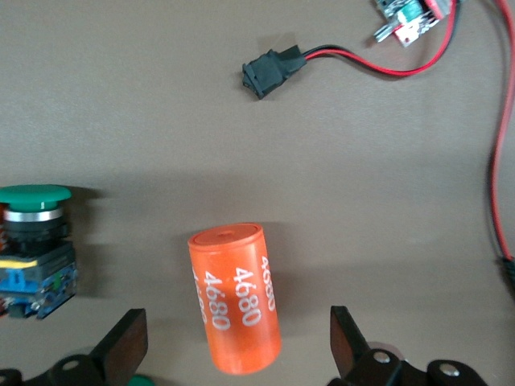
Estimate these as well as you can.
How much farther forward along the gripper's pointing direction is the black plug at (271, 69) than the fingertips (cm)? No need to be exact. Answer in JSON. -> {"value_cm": 3}
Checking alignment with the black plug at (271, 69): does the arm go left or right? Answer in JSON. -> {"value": "right"}
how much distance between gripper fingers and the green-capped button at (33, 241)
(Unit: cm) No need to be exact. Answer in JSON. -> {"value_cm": 13}
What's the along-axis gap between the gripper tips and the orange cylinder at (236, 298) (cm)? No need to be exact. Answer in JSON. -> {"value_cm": 1}
